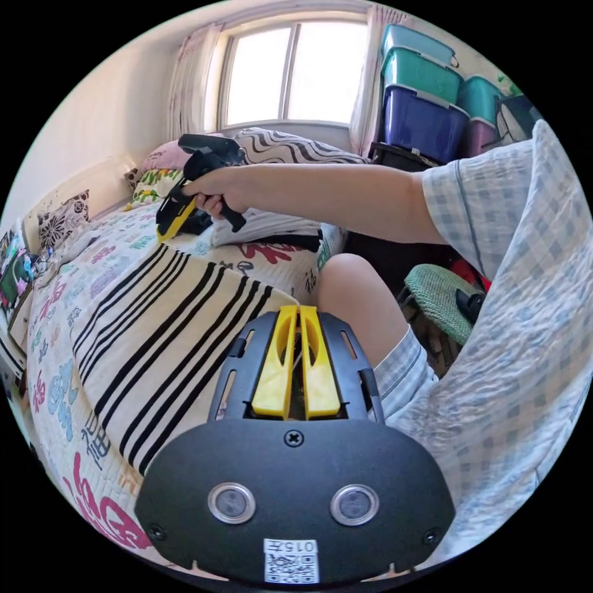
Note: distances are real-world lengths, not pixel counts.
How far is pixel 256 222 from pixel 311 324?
418 millimetres

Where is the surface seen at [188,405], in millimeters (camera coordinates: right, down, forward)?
(-151, 141, 184)

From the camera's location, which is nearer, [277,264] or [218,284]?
[218,284]

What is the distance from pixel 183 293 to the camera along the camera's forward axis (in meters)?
0.300

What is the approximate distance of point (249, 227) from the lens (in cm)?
44.0

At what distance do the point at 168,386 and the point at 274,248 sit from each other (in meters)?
0.410

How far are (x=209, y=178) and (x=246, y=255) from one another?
0.245m

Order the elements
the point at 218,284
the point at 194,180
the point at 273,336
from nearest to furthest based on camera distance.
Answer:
the point at 273,336 < the point at 194,180 < the point at 218,284

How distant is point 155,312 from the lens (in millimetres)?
259

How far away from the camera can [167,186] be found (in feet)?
3.353

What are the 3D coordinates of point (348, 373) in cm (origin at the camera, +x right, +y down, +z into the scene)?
(2.2, 3.2, 7.4)

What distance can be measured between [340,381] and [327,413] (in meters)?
0.015

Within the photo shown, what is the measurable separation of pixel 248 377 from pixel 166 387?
0.215 meters

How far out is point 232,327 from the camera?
0.913 ft

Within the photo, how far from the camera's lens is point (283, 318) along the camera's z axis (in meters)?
0.109

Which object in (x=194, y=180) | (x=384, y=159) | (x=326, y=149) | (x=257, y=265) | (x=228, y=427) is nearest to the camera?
(x=228, y=427)

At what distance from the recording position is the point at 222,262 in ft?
1.311

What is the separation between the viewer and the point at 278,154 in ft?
2.758

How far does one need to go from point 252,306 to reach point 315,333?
0.795 ft

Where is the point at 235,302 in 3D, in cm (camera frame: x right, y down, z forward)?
(-12.0, -0.1, 31.1)

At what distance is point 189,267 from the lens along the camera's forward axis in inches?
14.45

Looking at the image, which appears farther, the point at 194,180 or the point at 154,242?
the point at 154,242

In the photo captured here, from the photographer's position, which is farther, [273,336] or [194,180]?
[194,180]
